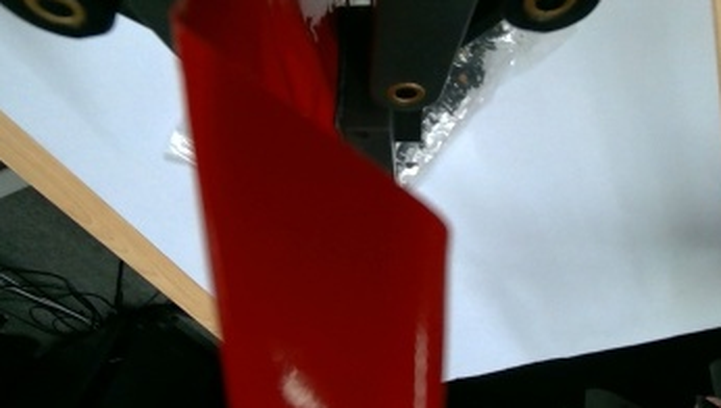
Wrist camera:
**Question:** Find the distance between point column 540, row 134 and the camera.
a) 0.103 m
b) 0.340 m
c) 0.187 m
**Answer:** b)

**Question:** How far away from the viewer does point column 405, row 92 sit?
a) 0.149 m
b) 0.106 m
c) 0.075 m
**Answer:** c)

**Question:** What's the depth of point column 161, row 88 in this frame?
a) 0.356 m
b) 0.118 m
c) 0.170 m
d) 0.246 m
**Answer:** a)

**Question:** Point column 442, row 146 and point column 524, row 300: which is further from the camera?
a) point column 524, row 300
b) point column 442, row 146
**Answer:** a)

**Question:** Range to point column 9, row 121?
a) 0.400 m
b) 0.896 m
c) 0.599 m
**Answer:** a)

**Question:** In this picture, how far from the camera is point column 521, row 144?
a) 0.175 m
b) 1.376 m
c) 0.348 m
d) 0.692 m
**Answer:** c)

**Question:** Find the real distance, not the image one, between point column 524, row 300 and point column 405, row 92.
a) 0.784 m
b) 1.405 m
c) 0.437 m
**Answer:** c)

